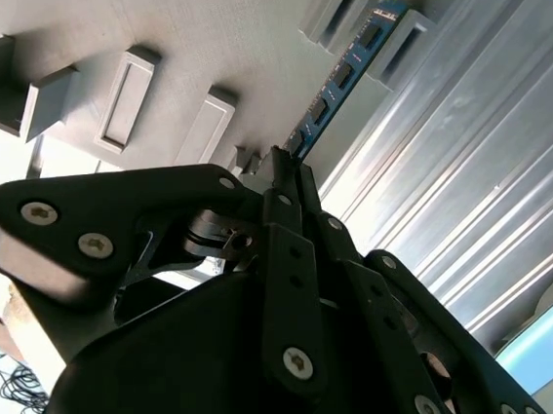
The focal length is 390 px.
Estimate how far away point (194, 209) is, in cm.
10.5
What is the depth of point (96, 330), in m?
0.070
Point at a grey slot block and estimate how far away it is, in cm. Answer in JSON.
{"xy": [138, 63], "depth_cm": 20.0}
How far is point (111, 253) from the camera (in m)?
0.074
